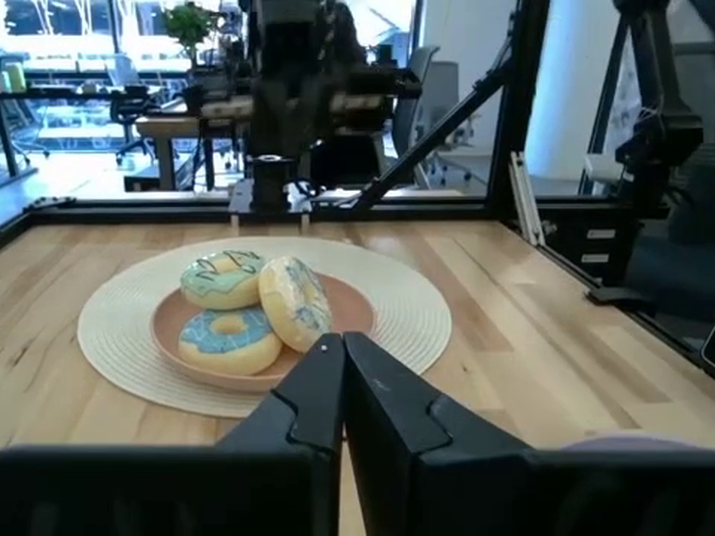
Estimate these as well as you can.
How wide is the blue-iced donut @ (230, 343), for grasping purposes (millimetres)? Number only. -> 77
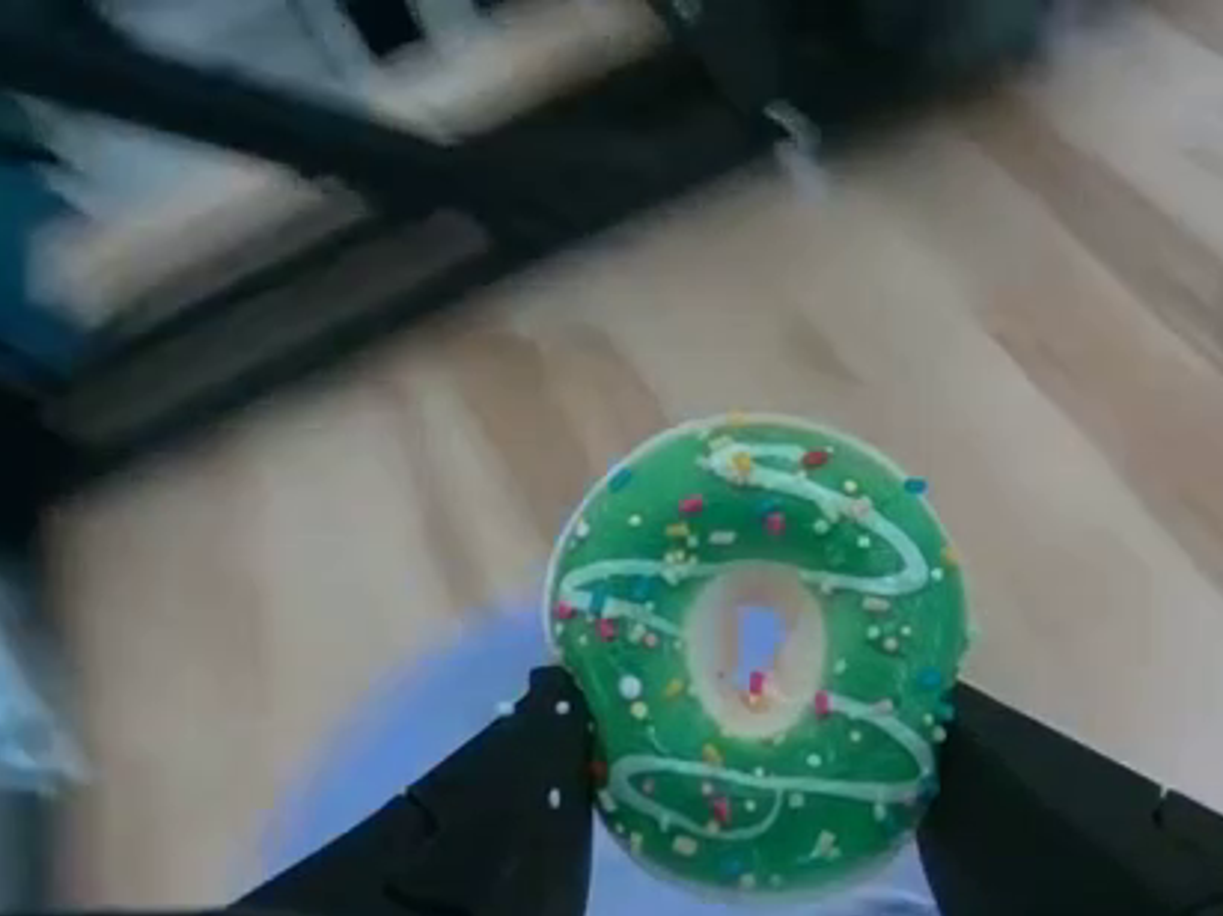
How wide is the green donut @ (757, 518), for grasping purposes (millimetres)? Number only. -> 38
